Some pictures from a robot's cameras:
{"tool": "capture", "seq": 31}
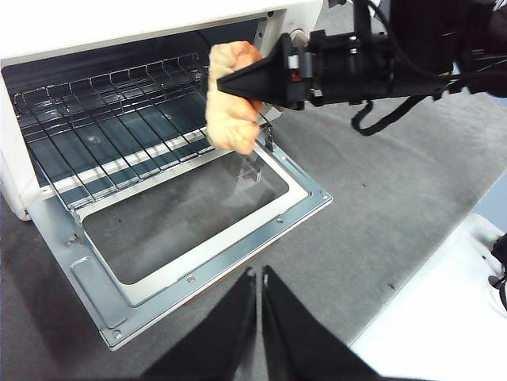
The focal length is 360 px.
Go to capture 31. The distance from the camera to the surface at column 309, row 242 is 450 mm.
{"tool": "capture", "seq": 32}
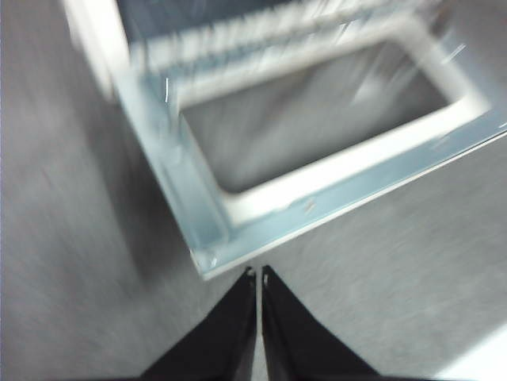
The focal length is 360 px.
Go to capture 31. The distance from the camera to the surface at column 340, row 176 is 542 mm.
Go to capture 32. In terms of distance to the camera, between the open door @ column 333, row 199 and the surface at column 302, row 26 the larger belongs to the surface at column 302, row 26.
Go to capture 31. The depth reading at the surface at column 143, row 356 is 323 mm.
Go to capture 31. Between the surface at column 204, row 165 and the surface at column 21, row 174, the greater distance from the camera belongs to the surface at column 204, row 165.
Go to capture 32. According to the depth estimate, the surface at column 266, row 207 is 246 mm from the camera.
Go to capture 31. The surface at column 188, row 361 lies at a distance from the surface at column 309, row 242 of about 390 mm.
